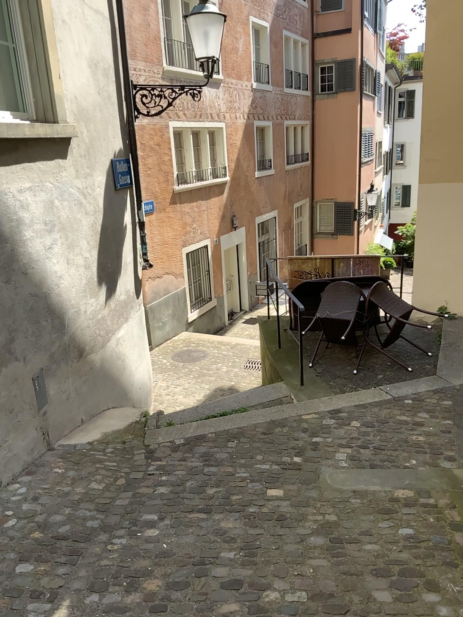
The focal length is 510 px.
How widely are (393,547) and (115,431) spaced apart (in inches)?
103

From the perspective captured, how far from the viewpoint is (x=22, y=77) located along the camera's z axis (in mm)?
3889

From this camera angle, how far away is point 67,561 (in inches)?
102

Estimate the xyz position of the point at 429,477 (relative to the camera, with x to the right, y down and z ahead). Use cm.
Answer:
(126, 109, 329)

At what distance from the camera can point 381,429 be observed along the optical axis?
412 cm

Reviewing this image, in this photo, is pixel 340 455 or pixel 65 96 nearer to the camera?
pixel 340 455

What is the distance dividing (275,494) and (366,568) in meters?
0.90

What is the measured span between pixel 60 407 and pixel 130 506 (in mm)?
1353

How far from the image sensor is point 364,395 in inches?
190

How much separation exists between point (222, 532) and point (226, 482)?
644mm

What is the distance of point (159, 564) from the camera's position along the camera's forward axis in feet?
8.30

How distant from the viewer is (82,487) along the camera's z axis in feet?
11.2

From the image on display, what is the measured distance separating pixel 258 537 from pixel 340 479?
0.86 metres

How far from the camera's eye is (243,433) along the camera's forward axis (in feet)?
14.0

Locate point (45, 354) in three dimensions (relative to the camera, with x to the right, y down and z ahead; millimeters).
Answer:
(-1439, 367, 3963)

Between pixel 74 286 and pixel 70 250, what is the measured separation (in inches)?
12.4

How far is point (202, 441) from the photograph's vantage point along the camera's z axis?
4199mm

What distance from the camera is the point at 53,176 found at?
3.96 meters

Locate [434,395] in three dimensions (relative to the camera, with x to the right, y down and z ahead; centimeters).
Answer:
(185, 81, 472)
